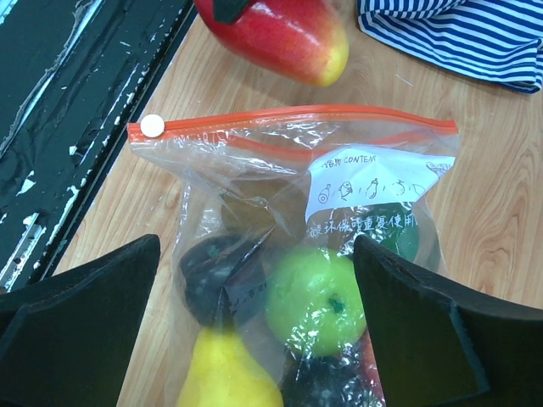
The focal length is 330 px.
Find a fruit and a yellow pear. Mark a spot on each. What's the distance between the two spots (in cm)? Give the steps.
Fruit: pixel (314, 303), depth: about 21.3 cm
Yellow pear: pixel (225, 377), depth: about 20.7 cm
Offset across the image: about 7.3 cm
Depth offset = 21.3 - 20.7 = 0.6 cm
Straight-line distance = sqrt(offset across the image^2 + depth offset^2) = sqrt(7.3^2 + 0.6^2) = 7.3 cm
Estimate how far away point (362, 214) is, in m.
0.216
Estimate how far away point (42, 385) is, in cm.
7.5
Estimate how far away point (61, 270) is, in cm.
25.0
